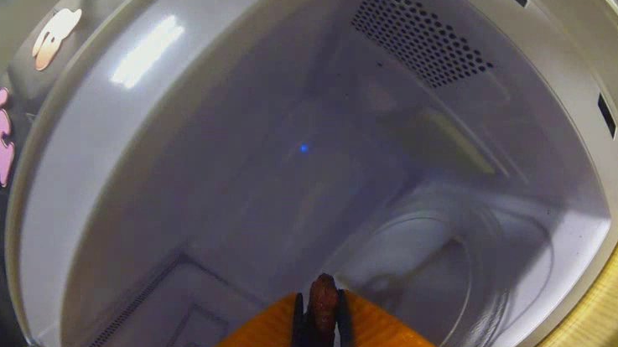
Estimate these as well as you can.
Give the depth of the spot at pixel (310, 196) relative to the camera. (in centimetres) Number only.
27.4

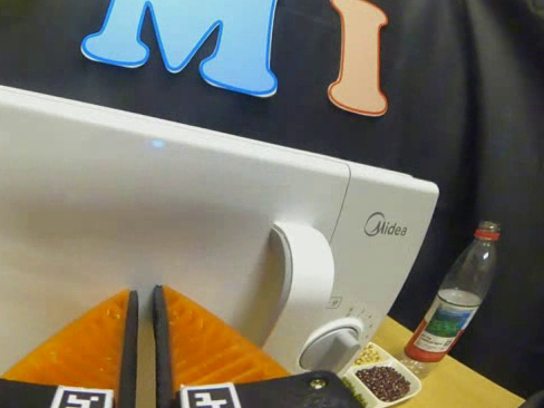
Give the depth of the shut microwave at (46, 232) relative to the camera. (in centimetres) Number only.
11.4

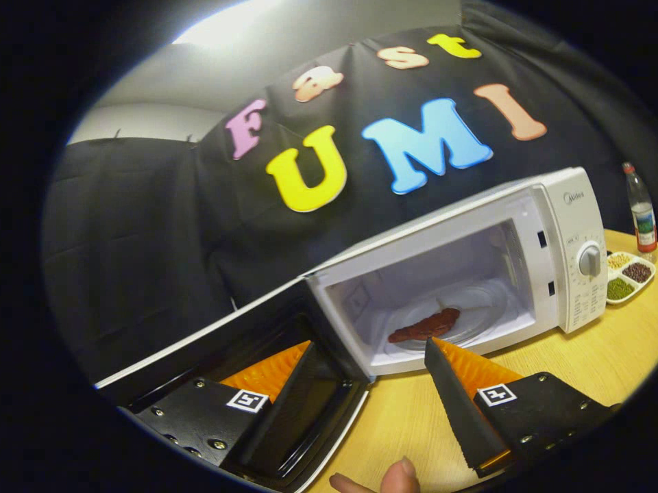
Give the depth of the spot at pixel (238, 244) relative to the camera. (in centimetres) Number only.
92.4

